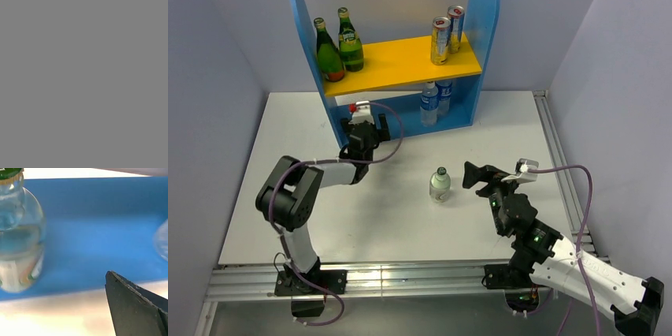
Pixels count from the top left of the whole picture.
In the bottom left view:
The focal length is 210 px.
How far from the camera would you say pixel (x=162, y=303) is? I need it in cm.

9.2 cm

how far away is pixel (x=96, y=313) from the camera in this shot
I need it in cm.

26.9 cm

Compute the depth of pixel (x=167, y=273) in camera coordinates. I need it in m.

0.315 m

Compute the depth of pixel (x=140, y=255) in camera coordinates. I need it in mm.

320 mm

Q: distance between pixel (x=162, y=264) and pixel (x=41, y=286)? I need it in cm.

18.2 cm

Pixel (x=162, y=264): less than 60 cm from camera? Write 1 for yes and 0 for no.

1

